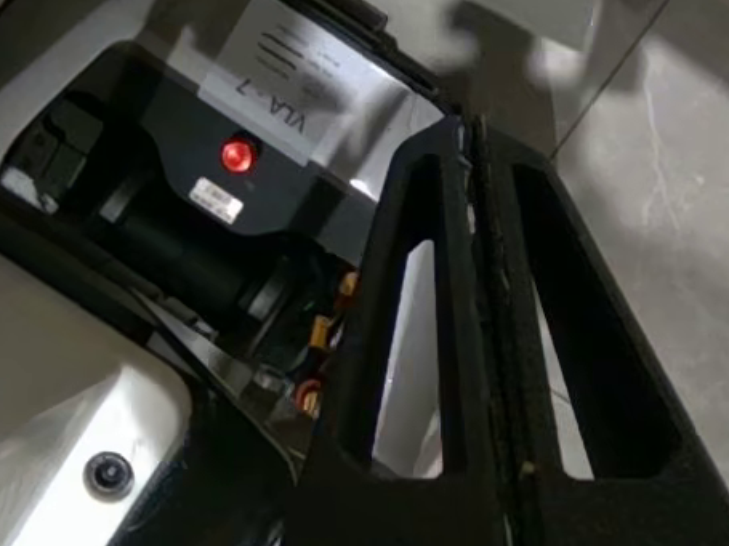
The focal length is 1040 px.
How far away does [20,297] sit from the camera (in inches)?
9.39

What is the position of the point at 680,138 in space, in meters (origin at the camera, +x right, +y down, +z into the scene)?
(0.310, -0.132, 0.997)

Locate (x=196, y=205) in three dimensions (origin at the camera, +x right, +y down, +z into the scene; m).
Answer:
(-0.136, -0.056, 0.844)

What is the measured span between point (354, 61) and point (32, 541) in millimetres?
590

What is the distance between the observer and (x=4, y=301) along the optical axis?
230 mm

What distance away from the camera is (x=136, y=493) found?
0.806 feet

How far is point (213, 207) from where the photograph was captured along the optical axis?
82.9 cm

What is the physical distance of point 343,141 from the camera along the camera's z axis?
804 mm

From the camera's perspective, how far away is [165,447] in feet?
0.81

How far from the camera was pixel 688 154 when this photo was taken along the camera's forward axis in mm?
1001

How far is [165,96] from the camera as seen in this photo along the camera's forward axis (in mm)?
810

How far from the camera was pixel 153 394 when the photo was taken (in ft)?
0.81

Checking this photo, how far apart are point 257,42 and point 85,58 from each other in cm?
14.1

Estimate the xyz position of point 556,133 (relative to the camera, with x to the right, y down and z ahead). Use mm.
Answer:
(191, -139, 1015)
